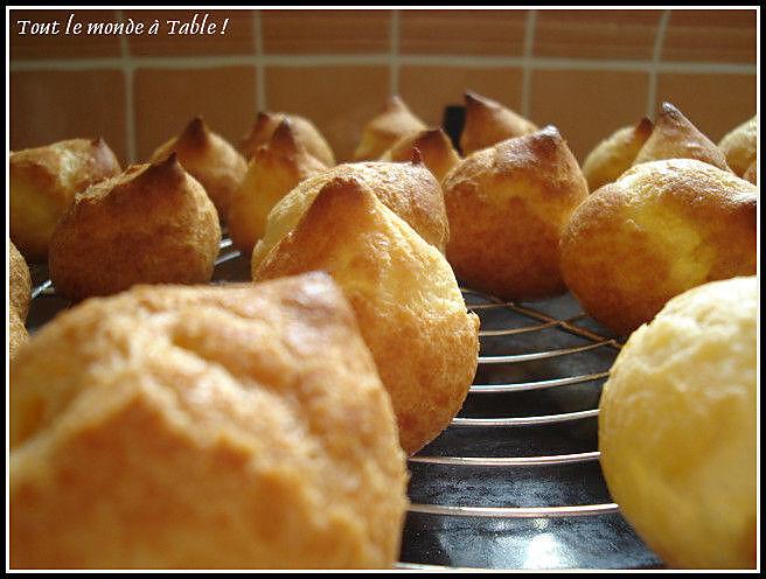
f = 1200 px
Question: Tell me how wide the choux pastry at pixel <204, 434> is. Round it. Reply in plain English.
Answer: The span of the choux pastry at pixel <204, 434> from edge to edge is 2 in.

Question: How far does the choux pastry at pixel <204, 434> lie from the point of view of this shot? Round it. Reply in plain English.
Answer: The choux pastry at pixel <204, 434> has a depth from the camera of 6 in.

